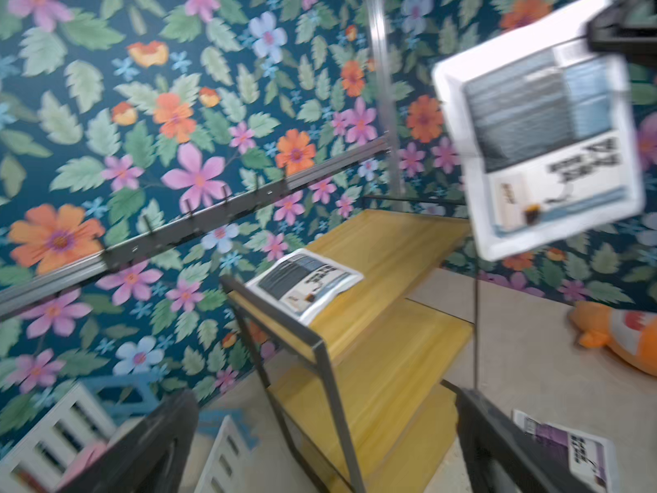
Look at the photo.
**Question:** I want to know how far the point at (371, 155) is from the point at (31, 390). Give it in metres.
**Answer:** 0.923 metres

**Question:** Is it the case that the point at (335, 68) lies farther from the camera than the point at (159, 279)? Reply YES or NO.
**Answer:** YES

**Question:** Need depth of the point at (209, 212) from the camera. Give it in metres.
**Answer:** 0.609 metres

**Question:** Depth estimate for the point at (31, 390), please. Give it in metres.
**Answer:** 0.485 metres

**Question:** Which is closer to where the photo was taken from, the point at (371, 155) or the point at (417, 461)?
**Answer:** The point at (417, 461)

